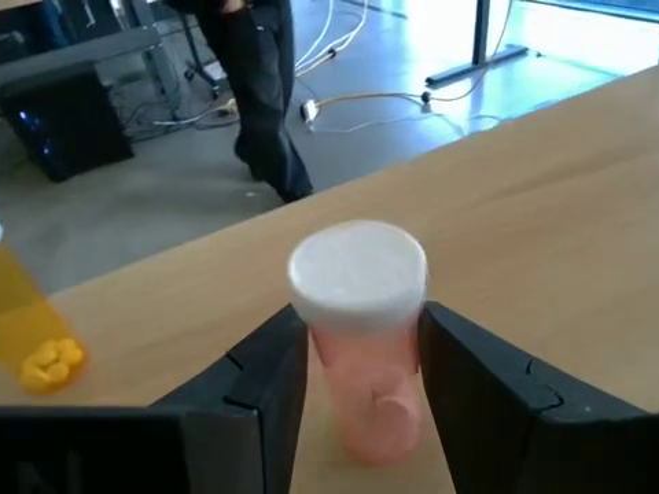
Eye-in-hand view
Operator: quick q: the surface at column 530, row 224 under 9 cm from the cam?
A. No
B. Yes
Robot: A
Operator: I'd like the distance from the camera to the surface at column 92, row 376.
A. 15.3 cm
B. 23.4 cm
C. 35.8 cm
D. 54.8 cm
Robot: A
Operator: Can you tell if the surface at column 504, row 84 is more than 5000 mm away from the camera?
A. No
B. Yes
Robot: A
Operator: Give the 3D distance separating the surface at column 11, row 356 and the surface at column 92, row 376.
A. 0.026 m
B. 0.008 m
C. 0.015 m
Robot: A
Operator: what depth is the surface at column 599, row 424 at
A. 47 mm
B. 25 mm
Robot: A
